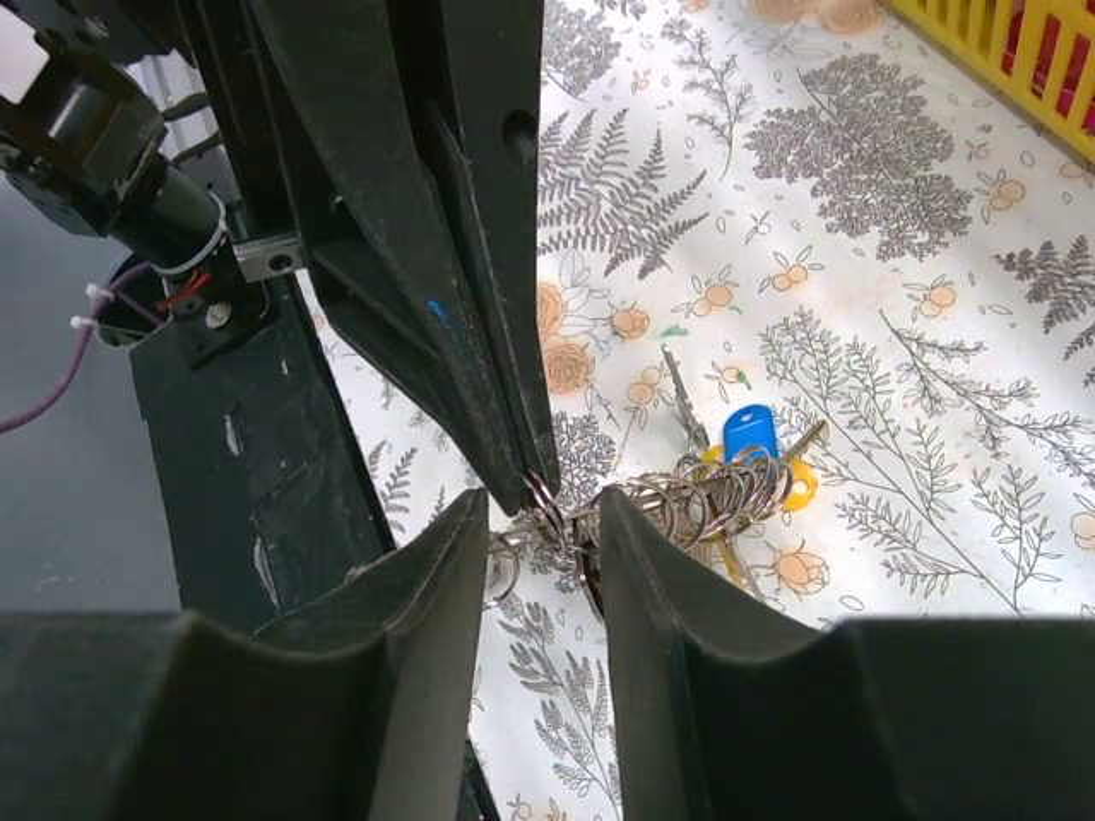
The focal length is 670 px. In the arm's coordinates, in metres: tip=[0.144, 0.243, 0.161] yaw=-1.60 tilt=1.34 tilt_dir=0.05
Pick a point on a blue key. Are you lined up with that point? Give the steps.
Blue key: pixel (750, 426)
Where the gripper would land if lowered straight down: (545, 507)
Gap right in the picture ≈ 0.043 m
Gap up in the picture ≈ 0.072 m
Picture right, in the arm's axes = (cos(yaw), sin(yaw)) = (cos(-1.60), sin(-1.60)) = (-0.029, -1.000)
Picture up, in the arm's axes = (-sin(yaw), cos(yaw)) = (1.000, -0.029)
Move = gap right · picture right + gap up · picture up = 0.043 · (-0.029, -1.000) + 0.072 · (1.000, -0.029) = (0.071, -0.045) m
Goal = tip + move = (0.144, 0.243) + (0.071, -0.045) = (0.215, 0.198) m
Length of the move = √(0.071² + (-0.045)²) = 0.084 m
Lined up (within 0.02 m)? 0.084 ≥ 0.02, so no
